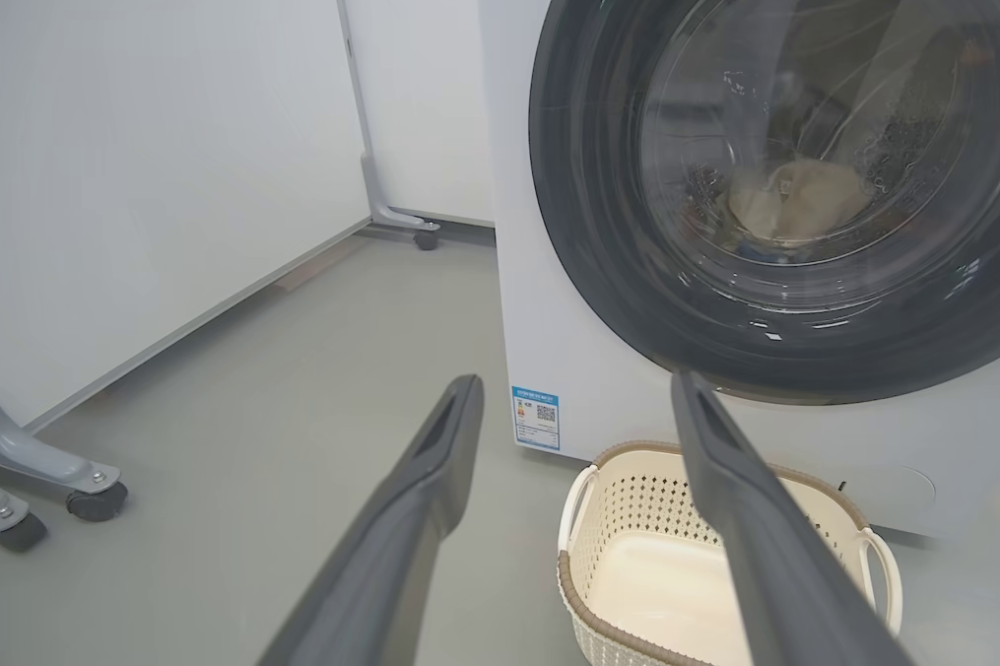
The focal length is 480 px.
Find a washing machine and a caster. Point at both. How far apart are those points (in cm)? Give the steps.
Washing machine: at (750, 216), depth: about 47.2 cm
Caster: at (93, 506), depth: about 45.2 cm
Gap in the image plane: about 71.4 cm
Depth gap = 47.2 - 45.2 = 2.0 cm
Total distance = sqrt(gap in the image plane^2 + depth gap^2) = sqrt(71.4^2 + 2.0^2) = 71.4 cm
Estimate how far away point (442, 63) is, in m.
0.884
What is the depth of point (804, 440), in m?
0.547
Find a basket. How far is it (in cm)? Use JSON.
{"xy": [644, 573], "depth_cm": 52.6}
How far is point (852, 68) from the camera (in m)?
0.385
